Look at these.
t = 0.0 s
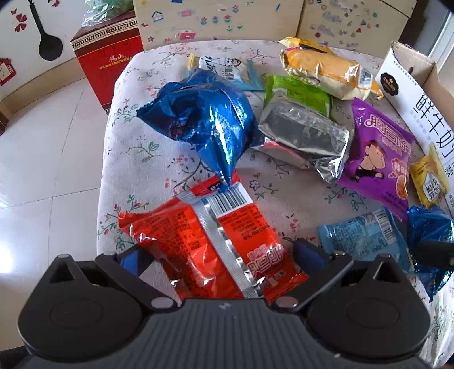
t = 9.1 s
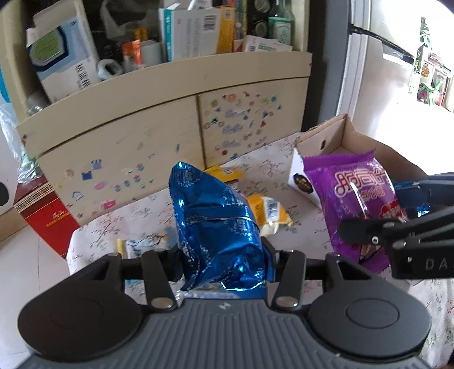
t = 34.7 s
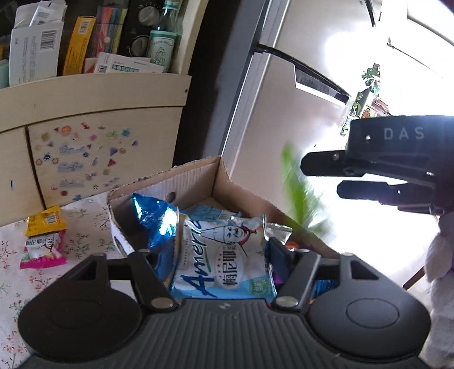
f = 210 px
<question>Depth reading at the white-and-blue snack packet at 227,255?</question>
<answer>Roughly 13 centimetres from the viewpoint.</answer>
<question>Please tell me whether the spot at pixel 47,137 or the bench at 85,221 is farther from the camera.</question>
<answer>I'd go with the bench at 85,221.</answer>
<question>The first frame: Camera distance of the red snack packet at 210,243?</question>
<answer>About 12 centimetres.</answer>
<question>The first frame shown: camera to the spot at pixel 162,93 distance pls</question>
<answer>Its depth is about 13 centimetres.</answer>
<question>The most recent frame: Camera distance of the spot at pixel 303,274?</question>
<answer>It's 7 centimetres away.</answer>
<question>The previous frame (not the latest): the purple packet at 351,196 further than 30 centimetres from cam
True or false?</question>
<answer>false</answer>
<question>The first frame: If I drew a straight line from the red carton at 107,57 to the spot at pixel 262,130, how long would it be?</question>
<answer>I'd say 50 centimetres.</answer>
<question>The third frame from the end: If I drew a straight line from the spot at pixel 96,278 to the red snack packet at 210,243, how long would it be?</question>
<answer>It comes to 7 centimetres.</answer>
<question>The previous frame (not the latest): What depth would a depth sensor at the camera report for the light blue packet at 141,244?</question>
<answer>It's about 26 centimetres away.</answer>
